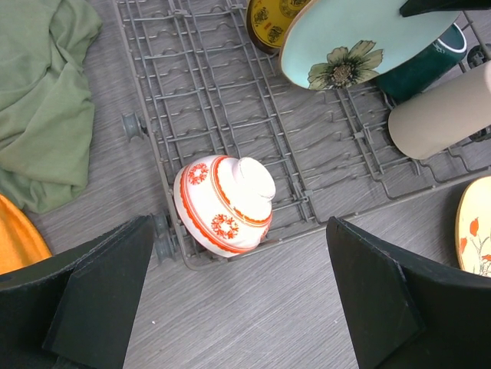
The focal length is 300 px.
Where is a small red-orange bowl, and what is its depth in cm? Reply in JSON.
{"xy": [224, 204], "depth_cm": 26.9}
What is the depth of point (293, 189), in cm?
38.8
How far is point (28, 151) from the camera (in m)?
0.299
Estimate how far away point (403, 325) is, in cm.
8.0
